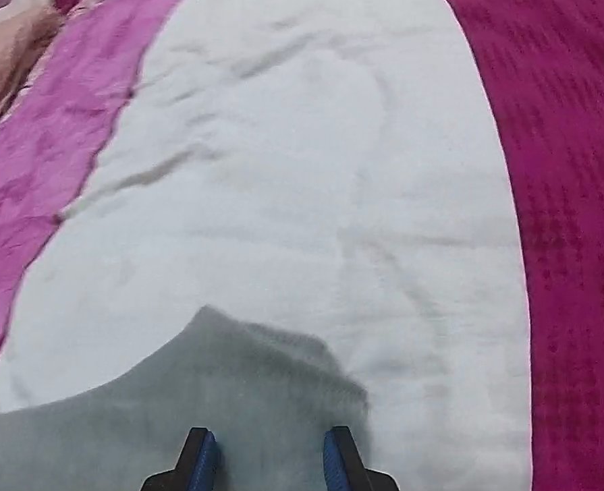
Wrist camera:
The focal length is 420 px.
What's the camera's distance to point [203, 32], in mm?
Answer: Roughly 350 millimetres from the viewpoint.
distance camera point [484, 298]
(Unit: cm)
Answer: Somewhere near 11.8 centimetres.
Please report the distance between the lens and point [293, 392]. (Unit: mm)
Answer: Depth: 114 millimetres.
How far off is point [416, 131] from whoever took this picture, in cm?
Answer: Point [416, 131] sits about 17.0 centimetres away.
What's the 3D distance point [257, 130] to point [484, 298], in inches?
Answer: 5.9 inches
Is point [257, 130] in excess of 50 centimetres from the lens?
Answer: nope
